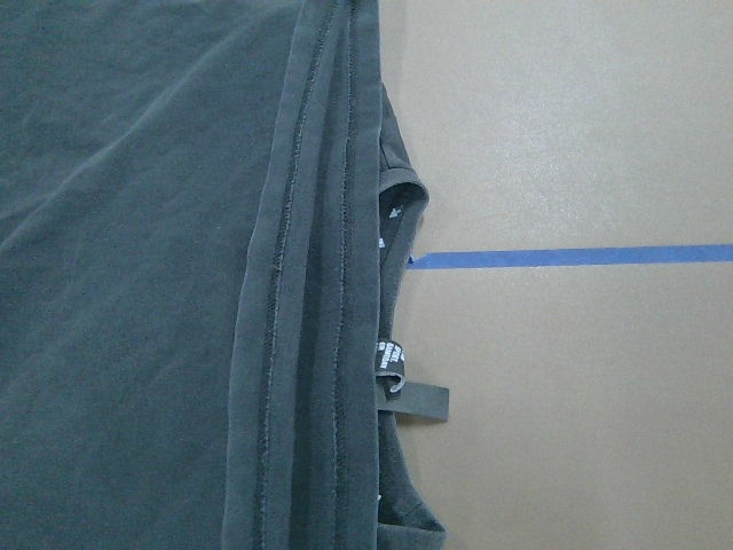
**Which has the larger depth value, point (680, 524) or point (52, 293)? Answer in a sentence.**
Point (52, 293) is further away.

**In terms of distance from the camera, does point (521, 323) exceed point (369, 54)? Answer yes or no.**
no

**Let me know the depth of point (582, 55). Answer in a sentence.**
Its depth is about 13.6 inches.

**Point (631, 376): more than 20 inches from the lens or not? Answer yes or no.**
no

